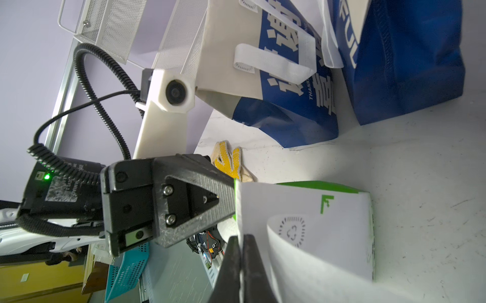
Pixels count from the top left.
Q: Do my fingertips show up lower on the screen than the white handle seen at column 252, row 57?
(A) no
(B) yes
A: B
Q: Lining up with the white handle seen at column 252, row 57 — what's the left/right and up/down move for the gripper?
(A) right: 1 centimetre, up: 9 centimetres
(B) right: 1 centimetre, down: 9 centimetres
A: A
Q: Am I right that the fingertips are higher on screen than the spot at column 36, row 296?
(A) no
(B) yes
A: B
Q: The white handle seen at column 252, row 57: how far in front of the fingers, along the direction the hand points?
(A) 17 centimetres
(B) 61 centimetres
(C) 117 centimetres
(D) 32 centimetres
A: A
